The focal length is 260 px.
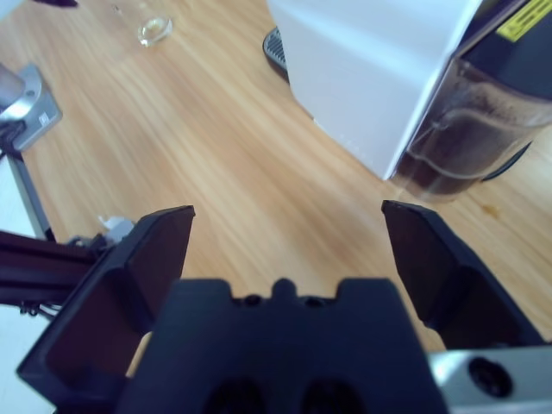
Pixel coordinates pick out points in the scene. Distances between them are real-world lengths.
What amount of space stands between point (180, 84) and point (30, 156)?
0.29 meters

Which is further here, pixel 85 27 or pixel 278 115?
pixel 85 27

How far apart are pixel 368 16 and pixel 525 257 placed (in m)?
0.28

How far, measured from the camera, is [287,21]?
24.3cm

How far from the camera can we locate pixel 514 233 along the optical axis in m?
0.27

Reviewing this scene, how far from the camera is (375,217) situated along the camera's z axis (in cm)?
29.7

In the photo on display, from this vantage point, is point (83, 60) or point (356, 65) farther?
point (83, 60)

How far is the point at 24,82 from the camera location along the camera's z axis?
0.43 m

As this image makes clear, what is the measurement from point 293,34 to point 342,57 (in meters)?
0.07

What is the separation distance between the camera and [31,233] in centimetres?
37.6

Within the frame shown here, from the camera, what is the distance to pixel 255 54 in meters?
0.40

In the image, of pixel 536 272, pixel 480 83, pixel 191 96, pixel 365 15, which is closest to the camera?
pixel 480 83

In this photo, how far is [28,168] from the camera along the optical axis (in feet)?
1.37

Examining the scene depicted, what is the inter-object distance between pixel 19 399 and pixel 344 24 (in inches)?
21.81

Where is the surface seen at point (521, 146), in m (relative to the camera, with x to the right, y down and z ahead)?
(0.174, -0.054, 0.183)

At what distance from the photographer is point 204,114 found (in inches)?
15.10

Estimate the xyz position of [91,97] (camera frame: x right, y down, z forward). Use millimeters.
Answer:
(-331, -210, 437)

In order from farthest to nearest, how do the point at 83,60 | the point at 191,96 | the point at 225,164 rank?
the point at 83,60 → the point at 191,96 → the point at 225,164

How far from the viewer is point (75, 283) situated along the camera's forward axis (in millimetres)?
262

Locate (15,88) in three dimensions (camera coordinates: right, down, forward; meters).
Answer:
(-0.456, -0.223, 0.413)

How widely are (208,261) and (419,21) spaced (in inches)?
11.56

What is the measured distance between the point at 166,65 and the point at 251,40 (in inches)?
5.89

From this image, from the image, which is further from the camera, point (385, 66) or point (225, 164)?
point (225, 164)
